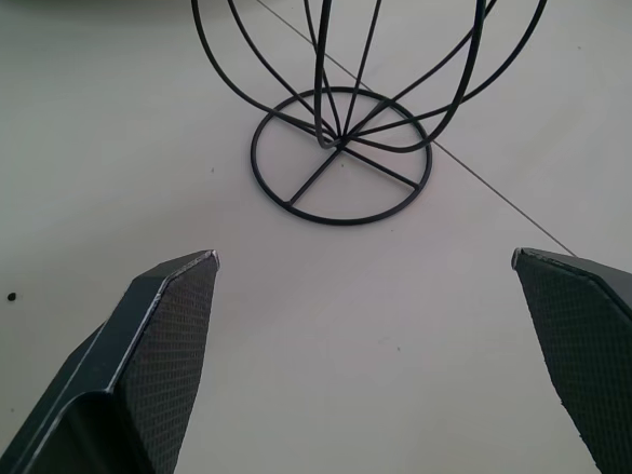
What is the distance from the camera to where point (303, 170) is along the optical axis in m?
0.293

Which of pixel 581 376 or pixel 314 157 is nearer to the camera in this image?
pixel 581 376

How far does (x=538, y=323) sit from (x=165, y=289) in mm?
77

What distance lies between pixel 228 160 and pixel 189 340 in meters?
0.229

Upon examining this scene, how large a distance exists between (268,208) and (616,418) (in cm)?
22.5

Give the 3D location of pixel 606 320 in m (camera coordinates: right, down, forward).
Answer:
(0.048, 0.014, 0.071)

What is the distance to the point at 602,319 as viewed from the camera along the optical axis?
72mm

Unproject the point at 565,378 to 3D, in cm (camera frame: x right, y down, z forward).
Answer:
(4.8, 2.7, 8.2)

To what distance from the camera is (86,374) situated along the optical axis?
57 millimetres

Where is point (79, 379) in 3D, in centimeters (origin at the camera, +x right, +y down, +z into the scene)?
(-3.2, 1.9, 5.7)

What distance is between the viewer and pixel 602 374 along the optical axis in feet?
0.236

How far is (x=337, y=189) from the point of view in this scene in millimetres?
285

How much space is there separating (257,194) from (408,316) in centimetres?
12.3

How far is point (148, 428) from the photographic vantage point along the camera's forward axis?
0.062 meters

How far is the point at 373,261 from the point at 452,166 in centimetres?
9.8

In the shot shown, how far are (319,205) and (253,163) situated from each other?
0.055 metres

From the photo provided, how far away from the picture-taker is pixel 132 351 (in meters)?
0.061

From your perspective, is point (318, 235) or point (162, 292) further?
point (318, 235)

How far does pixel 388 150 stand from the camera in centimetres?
29.9

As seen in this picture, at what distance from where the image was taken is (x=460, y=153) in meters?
0.306
